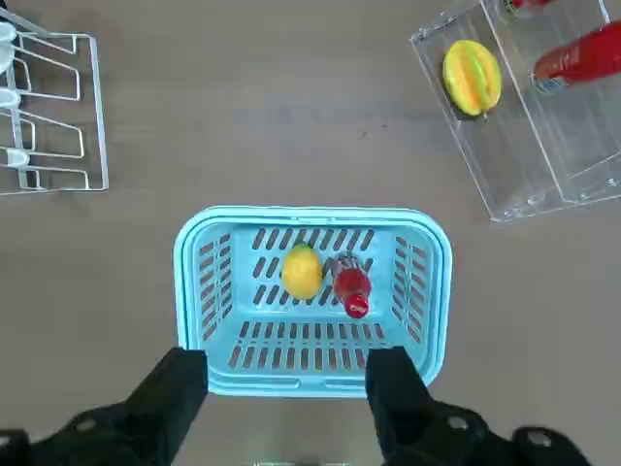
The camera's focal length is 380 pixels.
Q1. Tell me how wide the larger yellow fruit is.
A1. 7.9 centimeters

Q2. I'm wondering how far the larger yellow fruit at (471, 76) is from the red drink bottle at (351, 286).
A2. 32.9 centimeters

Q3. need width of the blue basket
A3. 32.3 centimeters

